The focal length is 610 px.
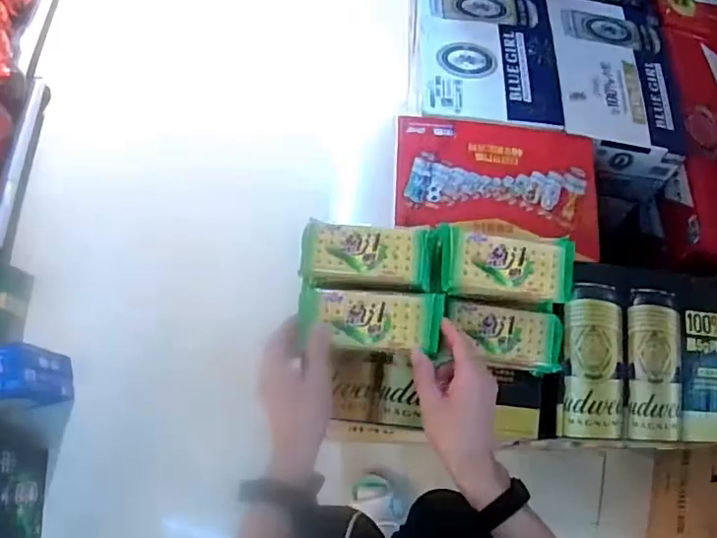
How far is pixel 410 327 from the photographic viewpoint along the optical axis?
581 mm

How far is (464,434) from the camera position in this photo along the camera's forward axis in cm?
52.0

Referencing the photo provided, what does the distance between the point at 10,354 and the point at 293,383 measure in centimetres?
108.9

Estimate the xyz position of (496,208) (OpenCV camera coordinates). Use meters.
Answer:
(0.178, -0.081, 0.769)

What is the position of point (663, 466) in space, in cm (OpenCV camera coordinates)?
(75.6, 43.0, 127.6)

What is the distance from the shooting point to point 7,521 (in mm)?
1209

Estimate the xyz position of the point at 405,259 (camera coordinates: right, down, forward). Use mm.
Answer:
(48, -10, 609)

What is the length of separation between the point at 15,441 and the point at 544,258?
130.4 cm

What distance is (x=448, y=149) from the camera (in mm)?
800

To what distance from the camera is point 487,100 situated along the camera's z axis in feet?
2.701

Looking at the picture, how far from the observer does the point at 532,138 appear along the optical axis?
812mm

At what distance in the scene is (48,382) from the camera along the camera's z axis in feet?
4.580

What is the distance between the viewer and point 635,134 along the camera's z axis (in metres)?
0.815

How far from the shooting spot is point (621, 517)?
4.491 ft
